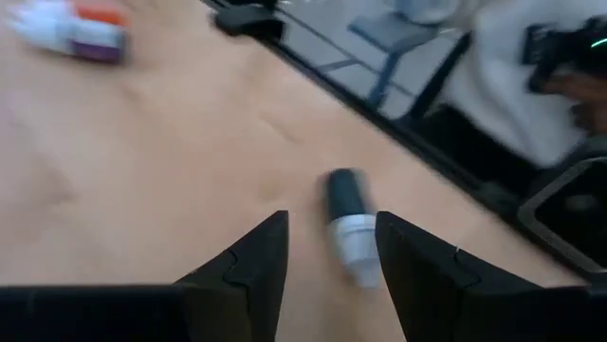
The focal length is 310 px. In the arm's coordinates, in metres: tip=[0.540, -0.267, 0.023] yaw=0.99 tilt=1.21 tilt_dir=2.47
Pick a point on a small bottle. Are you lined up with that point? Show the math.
Small bottle: pixel (74, 28)
Going straight down, the gripper lands at: (322, 252)
Offset right in the image ≈ -0.132 m
Offset up in the image ≈ 0.094 m
Image right, in the arm's axes = (cos(yaw), sin(yaw)) = (cos(0.99), sin(0.99)) = (0.549, 0.836)
Image up, in the arm's axes = (-sin(yaw), cos(yaw)) = (-0.836, 0.549)
Move = offset right × image right + offset up × image up = -0.132 × (0.549, 0.836) + 0.094 × (-0.836, 0.549) = (-0.151, -0.059) m
Goal = tip + move = (0.540, -0.267) + (-0.151, -0.059) = (0.389, -0.326) m
Distance to move = √((-0.151)² + (-0.059)²) = 0.162 m
Lined up (within 0.02 m)? 0.162 ≥ 0.02, so no
